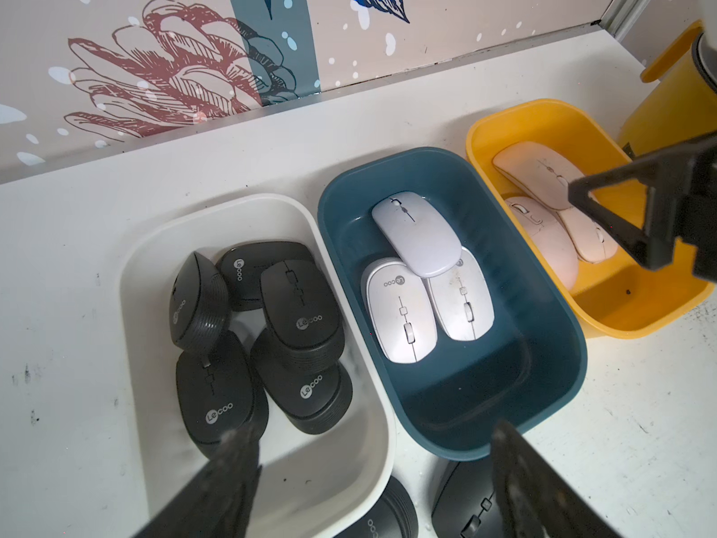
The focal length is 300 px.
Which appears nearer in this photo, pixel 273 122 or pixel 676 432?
pixel 676 432

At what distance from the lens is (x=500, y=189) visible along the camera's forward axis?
36.5 centimetres

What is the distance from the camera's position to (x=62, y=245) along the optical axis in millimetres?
329

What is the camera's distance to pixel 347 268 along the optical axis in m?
0.317

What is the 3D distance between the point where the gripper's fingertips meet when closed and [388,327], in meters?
0.180

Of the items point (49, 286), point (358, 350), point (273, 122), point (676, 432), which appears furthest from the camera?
point (273, 122)

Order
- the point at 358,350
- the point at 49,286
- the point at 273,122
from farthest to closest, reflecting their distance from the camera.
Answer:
the point at 273,122
the point at 49,286
the point at 358,350

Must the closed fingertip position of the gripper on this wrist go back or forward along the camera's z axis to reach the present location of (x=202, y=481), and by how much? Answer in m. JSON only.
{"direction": "back", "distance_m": 0.024}

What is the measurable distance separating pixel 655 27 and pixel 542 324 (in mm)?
614

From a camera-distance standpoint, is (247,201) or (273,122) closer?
(247,201)

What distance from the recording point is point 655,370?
0.290 m

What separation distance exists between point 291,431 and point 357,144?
1.033ft

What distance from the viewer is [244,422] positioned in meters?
0.240

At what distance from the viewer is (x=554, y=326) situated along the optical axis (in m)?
0.254

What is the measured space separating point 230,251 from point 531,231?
0.301 meters

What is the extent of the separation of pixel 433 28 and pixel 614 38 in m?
0.400

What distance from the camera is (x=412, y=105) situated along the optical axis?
420 millimetres

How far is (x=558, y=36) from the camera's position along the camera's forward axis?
0.515 meters

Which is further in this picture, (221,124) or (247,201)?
(221,124)

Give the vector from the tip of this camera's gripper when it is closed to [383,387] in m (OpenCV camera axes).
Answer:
(0.013, 0.030, 0.121)

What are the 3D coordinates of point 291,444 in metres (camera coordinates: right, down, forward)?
(-0.055, 0.138, 0.259)

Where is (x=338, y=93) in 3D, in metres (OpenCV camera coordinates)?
(-0.029, -0.244, 0.445)

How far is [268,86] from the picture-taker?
1.387 feet

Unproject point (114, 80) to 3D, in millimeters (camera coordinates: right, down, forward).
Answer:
(-277, -201, 354)

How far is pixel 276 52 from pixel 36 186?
312mm

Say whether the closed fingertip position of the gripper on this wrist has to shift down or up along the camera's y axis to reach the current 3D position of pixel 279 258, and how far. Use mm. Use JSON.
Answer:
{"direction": "up", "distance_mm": 58}

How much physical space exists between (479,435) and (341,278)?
0.505 ft
